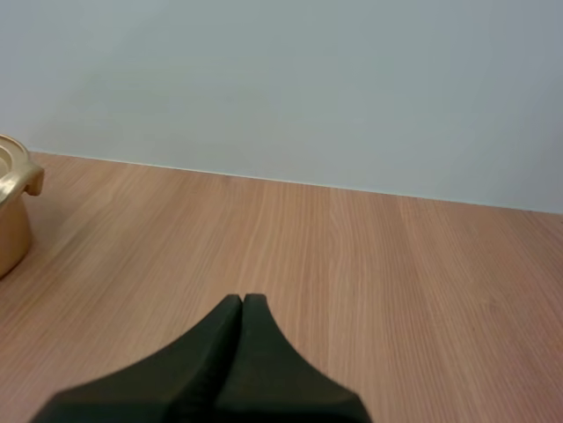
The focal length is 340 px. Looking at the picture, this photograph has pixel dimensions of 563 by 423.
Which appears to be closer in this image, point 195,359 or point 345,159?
point 195,359

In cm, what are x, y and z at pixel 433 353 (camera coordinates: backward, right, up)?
(-24.8, 10.9, -10.1)

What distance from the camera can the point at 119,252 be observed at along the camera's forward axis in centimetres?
30.9

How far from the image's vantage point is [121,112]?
0.403 metres

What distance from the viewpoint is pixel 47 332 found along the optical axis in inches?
9.37

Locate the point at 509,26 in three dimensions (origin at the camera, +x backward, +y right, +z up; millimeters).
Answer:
(-311, 208, 173)

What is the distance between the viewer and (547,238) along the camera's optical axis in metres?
0.375

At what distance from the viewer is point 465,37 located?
1.048ft

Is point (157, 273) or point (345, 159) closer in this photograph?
point (157, 273)

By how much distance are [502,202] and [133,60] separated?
463mm

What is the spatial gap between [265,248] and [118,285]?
130mm

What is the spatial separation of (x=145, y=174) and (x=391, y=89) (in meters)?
0.304

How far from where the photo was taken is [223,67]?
359 mm

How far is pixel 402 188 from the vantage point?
42.2 cm

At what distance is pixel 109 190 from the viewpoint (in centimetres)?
38.8

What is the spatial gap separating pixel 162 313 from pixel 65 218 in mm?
169

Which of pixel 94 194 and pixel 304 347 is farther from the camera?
pixel 94 194
